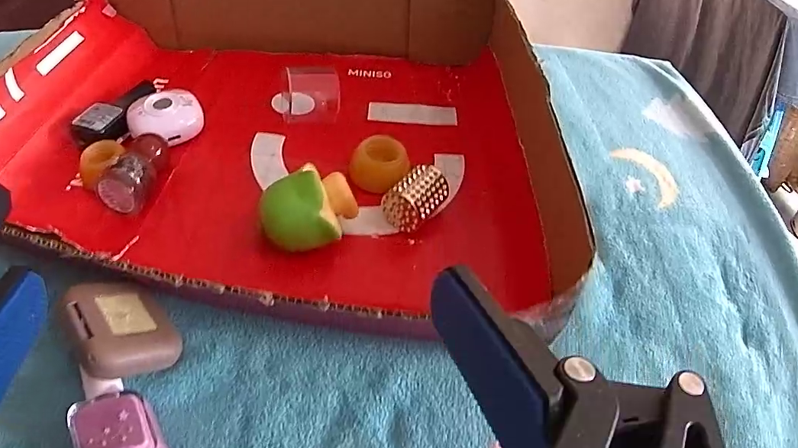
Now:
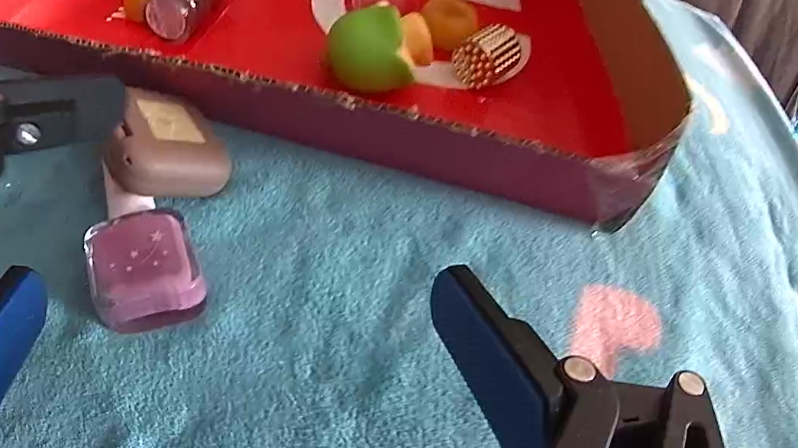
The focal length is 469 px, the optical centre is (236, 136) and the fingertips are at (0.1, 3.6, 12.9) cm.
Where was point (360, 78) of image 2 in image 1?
[292, 241]
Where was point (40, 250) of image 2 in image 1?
[34, 418]
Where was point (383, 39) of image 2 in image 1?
[307, 205]
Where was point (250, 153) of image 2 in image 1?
[199, 326]
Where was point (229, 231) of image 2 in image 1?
[185, 398]
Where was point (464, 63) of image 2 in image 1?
[394, 208]
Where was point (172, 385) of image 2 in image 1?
out of view
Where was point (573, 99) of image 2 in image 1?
[499, 231]
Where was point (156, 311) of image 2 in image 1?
out of view
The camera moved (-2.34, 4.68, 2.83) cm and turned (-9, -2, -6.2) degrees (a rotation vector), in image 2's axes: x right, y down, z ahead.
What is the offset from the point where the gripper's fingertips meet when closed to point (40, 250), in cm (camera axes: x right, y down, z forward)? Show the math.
Match in image 1: (34, 418)
Lens distortion: too large to triangulate
Depth ≈ 16.2 cm
Right of the camera ≈ -7.4 cm
Down from the camera ≈ 4.3 cm
From the fingertips = (right, down, depth) − fingertips = (-7.4, 4.3, 16.2) − (0.1, 3.6, 12.9) = (-7.5, 0.7, 3.3) cm
Between the fingers? no
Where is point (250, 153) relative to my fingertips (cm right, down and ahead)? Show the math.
Match in image 1: (199, 326)
Lens distortion: too large to triangulate
Depth ≈ 19.2 cm
Right of the camera = (x − centre x) × depth / focal length = (250 − 236) × 19.2 / 469 = 0.6 cm
Down from the camera = (y − centre y) × depth / focal length = (153 − 136) × 19.2 / 469 = 0.7 cm
From the fingertips = (right, down, depth) − fingertips = (0.6, 0.7, 19.2) − (0.1, 3.6, 12.9) = (0.5, -2.9, 6.3) cm
Between the fingers? no
